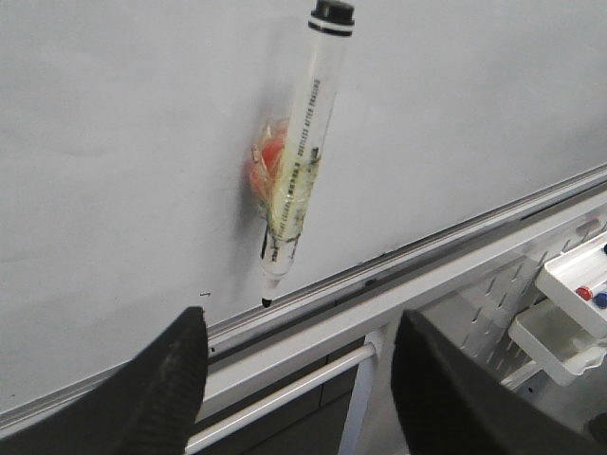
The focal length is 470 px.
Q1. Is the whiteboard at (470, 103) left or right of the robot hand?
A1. Right

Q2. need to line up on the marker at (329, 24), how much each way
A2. 0.010 meters right / 0.074 meters up

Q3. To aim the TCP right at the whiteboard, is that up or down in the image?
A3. Up

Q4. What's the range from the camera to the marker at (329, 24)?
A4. 0.152 meters

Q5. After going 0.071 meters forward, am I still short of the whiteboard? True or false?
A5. True

